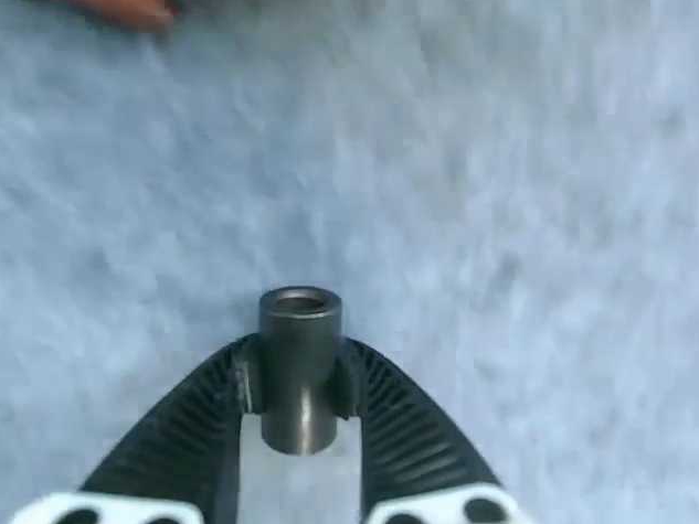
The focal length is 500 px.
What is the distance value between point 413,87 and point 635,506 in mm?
137

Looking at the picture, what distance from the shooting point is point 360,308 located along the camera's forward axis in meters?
0.12

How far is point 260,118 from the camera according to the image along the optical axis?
0.353 ft

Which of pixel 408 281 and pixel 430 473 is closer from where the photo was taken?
pixel 430 473

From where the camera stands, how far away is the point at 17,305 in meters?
0.12

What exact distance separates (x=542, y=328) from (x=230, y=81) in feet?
0.31

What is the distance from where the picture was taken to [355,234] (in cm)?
11.7

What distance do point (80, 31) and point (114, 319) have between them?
65 millimetres

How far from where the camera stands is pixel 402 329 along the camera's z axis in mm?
126

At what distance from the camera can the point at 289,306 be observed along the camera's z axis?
118 mm

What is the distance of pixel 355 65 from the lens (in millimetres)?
105

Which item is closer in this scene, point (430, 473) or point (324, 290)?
point (430, 473)

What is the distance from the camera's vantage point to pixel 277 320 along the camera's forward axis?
4.22 inches

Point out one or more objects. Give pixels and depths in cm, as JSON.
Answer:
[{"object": "dark sleeve", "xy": [300, 318], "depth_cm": 10.6}]

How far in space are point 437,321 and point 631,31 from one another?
0.248 ft

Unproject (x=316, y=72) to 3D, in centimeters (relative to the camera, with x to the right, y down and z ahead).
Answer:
(-0.7, -4.0, 10.5)

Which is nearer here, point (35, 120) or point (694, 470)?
point (35, 120)

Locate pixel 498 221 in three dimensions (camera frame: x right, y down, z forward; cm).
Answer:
(3.5, -0.9, 11.6)
